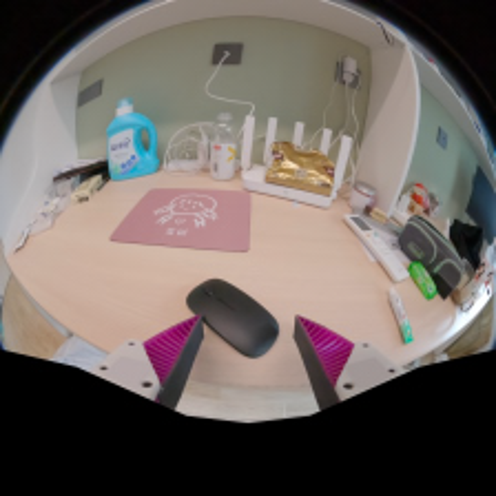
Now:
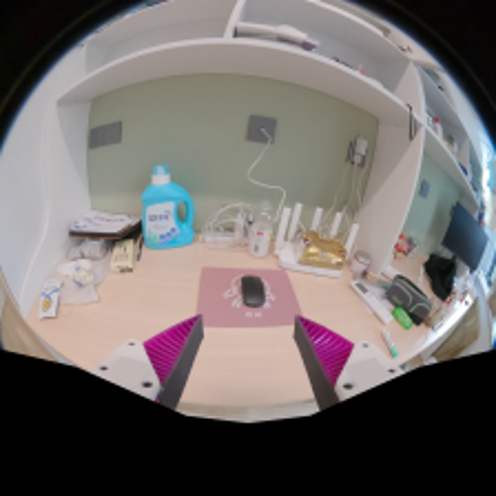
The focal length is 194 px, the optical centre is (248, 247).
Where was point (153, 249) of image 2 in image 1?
[117, 180]
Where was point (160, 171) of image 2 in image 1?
[124, 104]
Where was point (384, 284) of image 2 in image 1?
[396, 229]
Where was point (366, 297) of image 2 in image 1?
[367, 237]
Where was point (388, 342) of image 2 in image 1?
[398, 313]
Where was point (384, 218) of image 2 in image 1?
[389, 140]
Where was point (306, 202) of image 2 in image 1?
[289, 123]
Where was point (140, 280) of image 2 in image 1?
[90, 205]
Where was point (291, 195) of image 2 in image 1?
[268, 115]
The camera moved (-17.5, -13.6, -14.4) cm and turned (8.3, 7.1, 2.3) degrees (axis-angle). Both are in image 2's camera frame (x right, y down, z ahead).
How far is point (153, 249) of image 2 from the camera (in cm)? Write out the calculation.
Match in image 1: (117, 180)
Lens distortion: too large to triangulate
Estimated depth: about 61.2 cm
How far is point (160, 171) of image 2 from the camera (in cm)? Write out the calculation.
Match in image 1: (124, 104)
Lens distortion: too large to triangulate
Estimated depth: about 50.2 cm
